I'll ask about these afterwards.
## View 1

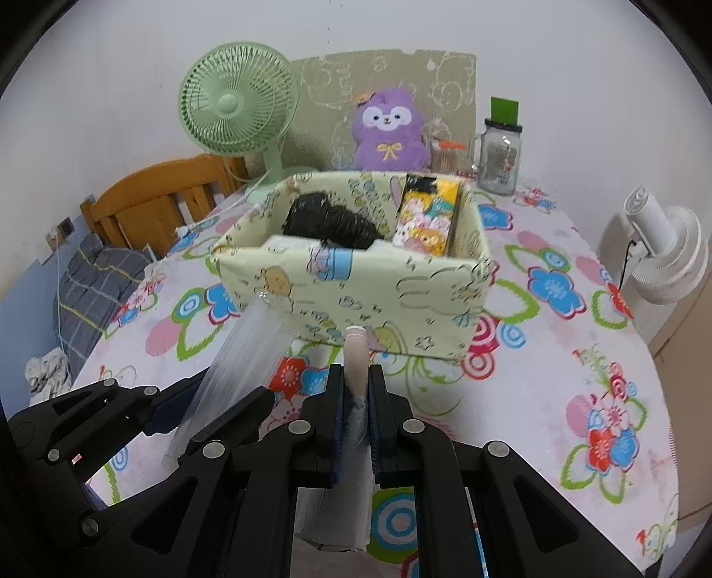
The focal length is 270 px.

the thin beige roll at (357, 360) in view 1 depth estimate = 11.5 cm.
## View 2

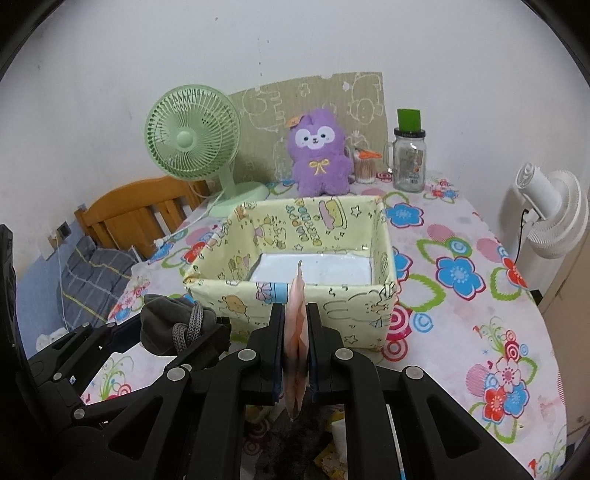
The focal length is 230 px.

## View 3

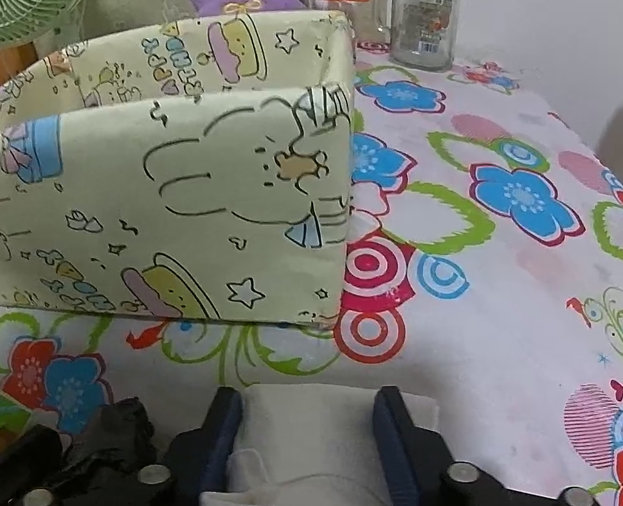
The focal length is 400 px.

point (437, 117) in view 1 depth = 46.6 cm.
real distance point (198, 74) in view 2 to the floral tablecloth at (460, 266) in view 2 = 75.7 cm.
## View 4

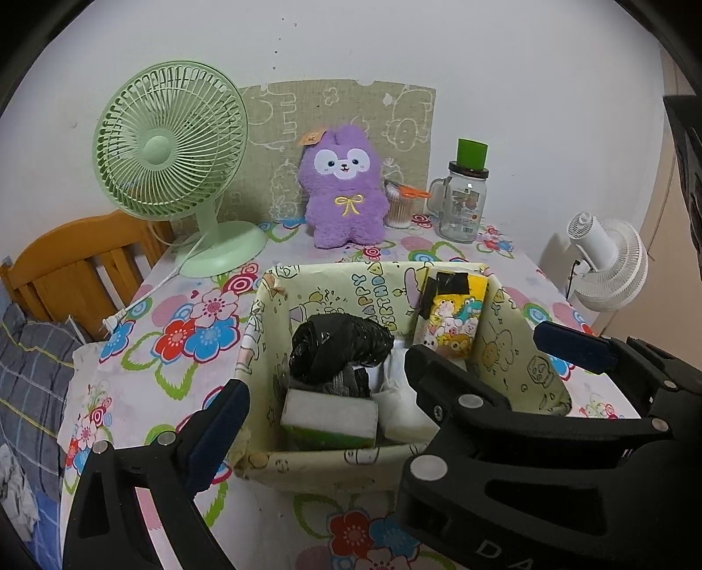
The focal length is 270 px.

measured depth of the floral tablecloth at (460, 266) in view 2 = 26.7 cm.
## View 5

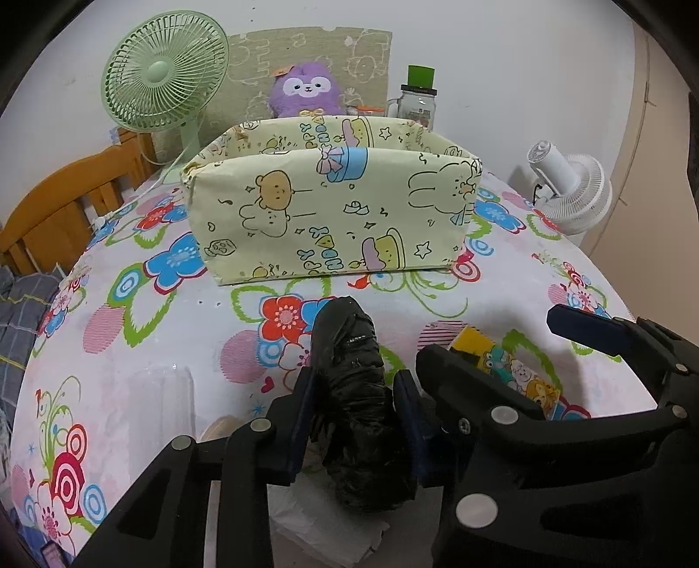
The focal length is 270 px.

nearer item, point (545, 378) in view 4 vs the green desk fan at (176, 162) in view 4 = Point (545, 378) in view 4.
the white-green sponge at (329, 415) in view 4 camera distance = 13.9 cm.
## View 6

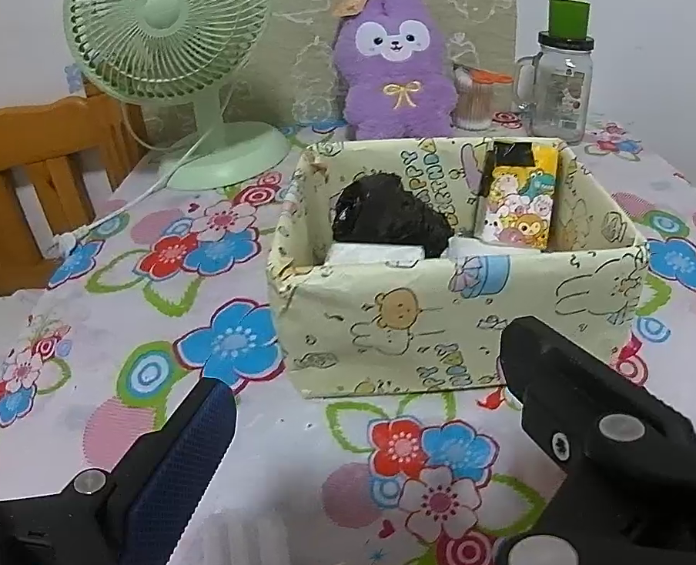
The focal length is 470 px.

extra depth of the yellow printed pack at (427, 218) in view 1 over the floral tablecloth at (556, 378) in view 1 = 5.9 cm.
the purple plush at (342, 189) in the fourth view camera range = 39.2 cm.
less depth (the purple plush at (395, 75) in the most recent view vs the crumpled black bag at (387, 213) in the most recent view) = The crumpled black bag.
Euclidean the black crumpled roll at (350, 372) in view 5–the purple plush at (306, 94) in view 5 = 50.2 cm.
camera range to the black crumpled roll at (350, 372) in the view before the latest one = 11.0 cm.
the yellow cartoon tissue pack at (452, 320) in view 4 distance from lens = 21.1 cm.
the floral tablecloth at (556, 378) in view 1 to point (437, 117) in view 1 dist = 54.5 cm.
